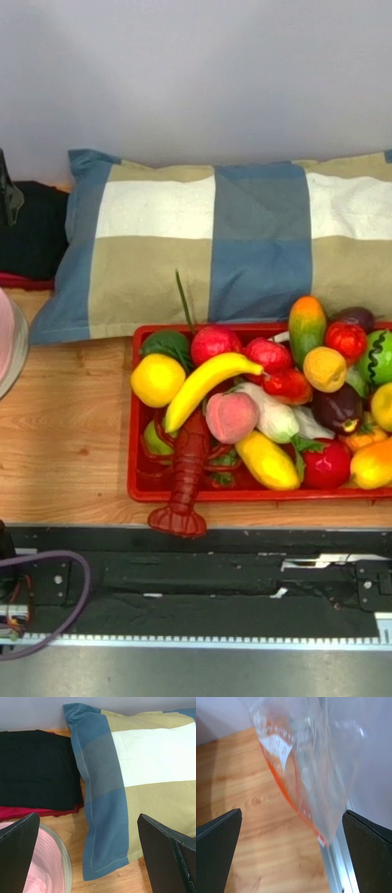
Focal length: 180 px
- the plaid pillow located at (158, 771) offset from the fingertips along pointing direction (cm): 19.2
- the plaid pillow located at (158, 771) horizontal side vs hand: right
